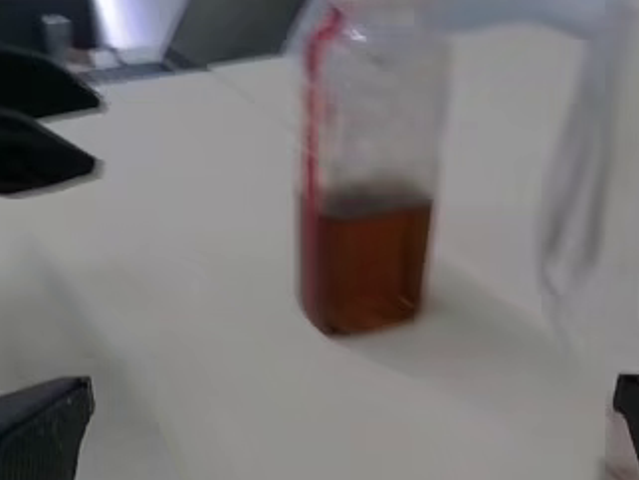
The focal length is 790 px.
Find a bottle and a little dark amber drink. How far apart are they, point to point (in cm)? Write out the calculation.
Bottle: at (377, 66), depth ≈ 31.4 cm
Little dark amber drink: at (363, 236), depth ≈ 34.7 cm
Offset in the image plane ≈ 6.4 cm
Depth offset = 34.7 - 31.4 = 3.3 cm
Straight-line distance = √(offset in the image plane² + depth offset²) = √(6.4² + 3.3²) = 7.2 cm
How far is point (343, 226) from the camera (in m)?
0.342
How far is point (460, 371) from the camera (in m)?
0.352
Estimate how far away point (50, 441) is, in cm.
8.7
